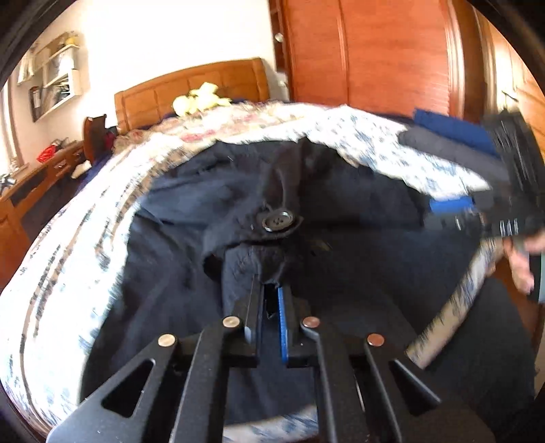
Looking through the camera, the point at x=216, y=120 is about 1.321 m away.
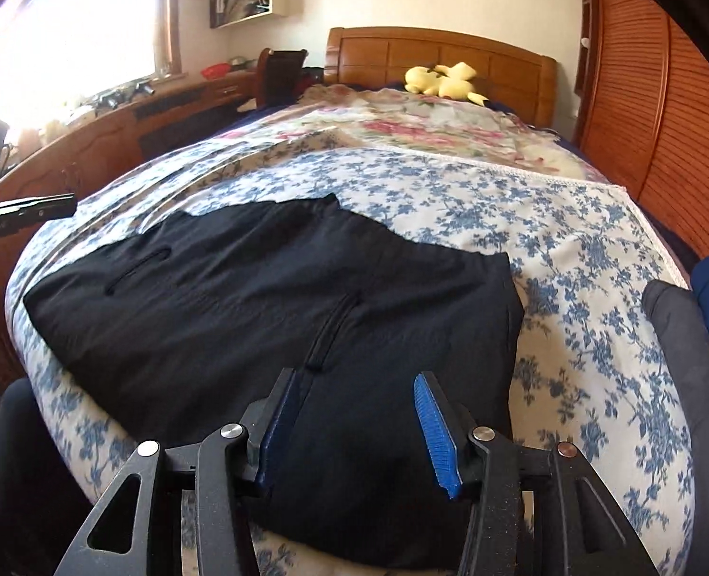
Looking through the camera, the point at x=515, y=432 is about 0.170 m away.
